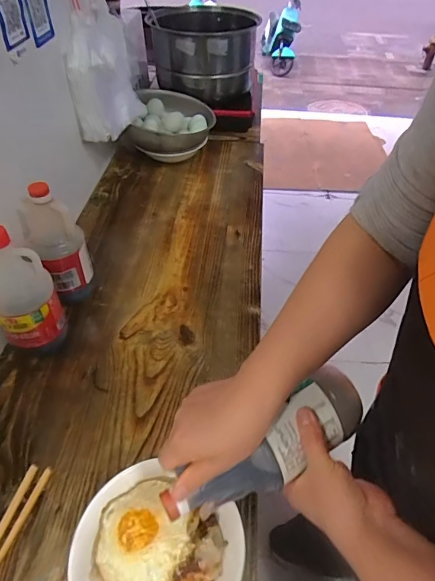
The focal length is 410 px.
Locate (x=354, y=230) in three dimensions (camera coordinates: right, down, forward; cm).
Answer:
(12.9, -5.7, 37.7)

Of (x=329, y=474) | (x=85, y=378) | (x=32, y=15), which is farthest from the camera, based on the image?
(x=32, y=15)

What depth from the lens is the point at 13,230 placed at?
624 mm

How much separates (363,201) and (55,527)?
470 mm

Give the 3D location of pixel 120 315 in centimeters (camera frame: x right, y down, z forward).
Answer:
(-16.0, 4.1, 68.7)

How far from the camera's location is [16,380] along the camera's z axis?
601mm

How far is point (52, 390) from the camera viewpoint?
58.3 centimetres

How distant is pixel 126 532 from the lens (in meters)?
0.41

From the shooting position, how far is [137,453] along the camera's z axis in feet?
1.70

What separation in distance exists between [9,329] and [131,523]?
0.30 m

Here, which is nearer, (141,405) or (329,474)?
(329,474)

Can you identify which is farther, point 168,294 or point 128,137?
point 128,137

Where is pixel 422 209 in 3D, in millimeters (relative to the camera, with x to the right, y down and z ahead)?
(158, -62, 306)

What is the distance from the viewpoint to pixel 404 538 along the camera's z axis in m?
0.33

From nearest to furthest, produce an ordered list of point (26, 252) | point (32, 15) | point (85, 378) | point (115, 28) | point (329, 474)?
point (329, 474)
point (26, 252)
point (85, 378)
point (32, 15)
point (115, 28)

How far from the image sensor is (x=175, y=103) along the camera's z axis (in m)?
1.03

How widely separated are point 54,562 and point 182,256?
1.607ft

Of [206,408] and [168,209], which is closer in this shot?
[206,408]

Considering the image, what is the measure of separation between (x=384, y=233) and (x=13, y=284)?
0.47m

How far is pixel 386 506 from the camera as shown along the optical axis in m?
0.35

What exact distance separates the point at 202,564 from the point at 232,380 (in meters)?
0.19

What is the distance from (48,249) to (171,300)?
0.21m

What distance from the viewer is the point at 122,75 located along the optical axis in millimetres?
884
